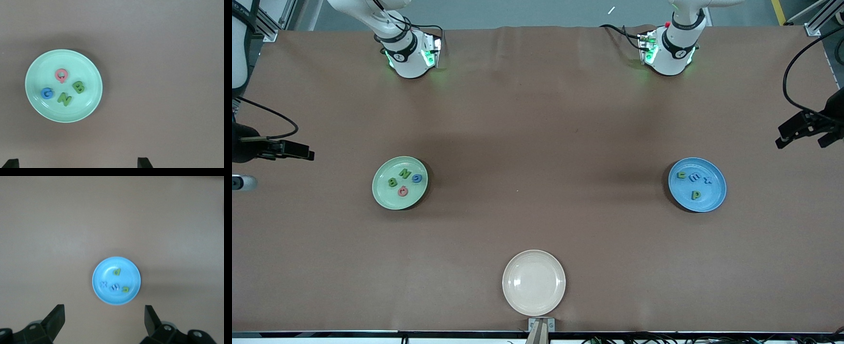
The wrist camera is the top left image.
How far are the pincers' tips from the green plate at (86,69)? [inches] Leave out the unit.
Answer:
14.6
